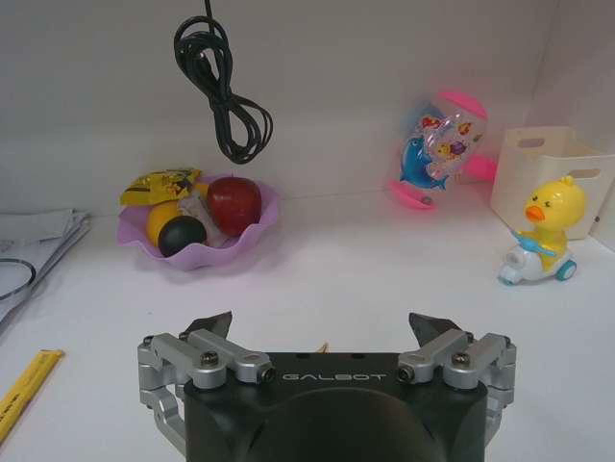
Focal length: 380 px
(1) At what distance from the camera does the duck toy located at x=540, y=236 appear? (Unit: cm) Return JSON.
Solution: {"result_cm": 41.2}
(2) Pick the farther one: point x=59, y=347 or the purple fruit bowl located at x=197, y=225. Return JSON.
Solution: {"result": "purple fruit bowl located at x=197, y=225"}
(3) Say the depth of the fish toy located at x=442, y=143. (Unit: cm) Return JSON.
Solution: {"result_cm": 51.8}
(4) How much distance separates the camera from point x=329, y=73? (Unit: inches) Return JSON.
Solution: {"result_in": 21.6}
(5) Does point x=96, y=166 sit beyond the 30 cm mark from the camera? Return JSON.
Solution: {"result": true}
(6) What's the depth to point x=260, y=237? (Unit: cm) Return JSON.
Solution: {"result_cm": 54.5}
